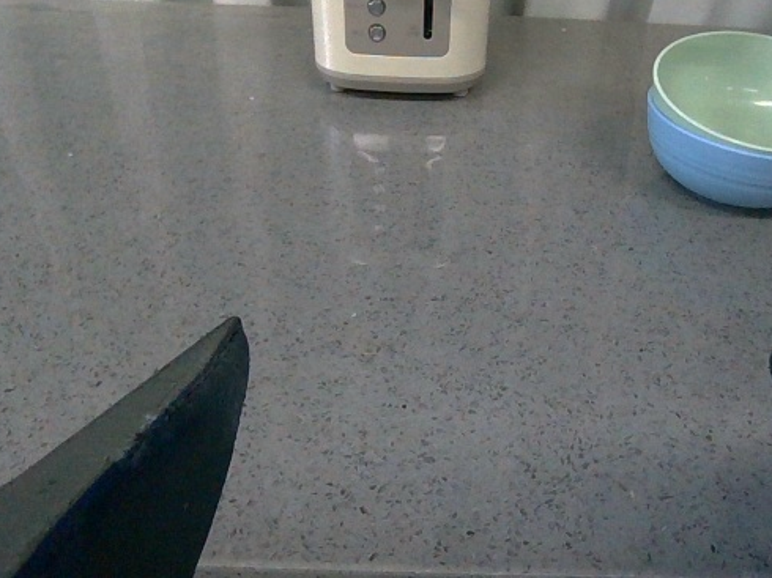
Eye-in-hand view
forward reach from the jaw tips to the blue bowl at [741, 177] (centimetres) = 26.0
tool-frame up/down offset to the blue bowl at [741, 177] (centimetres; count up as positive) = -10.3
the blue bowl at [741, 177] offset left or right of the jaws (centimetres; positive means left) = -17.0
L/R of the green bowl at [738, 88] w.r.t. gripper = right
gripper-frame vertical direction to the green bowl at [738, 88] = down
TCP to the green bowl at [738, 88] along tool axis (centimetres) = 36.6
